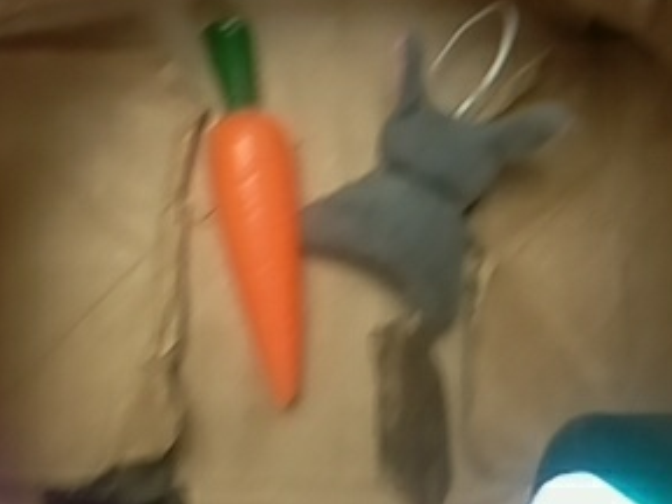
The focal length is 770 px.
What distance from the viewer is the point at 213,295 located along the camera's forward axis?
0.264 metres

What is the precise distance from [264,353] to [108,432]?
2.40 inches

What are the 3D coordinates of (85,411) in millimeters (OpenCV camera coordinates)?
(-85, 55, 256)

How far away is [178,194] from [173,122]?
1.00 inches

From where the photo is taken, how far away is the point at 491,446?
0.882ft

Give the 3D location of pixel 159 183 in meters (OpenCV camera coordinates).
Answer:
(-0.060, -0.024, 0.263)

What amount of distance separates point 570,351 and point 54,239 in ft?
0.597

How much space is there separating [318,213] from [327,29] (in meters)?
0.067

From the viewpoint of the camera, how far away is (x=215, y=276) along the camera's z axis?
264 mm

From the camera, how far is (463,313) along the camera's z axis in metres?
0.268

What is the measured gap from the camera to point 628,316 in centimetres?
27.7

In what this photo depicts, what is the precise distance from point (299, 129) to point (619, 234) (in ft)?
0.378

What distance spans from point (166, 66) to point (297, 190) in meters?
0.064

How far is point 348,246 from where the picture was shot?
24.9 cm

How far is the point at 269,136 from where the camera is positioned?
251mm

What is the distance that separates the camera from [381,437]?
0.878ft

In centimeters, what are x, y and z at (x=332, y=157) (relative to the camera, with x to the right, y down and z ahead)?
(-0.1, -3.3, 26.9)

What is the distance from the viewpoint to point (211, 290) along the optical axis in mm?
264
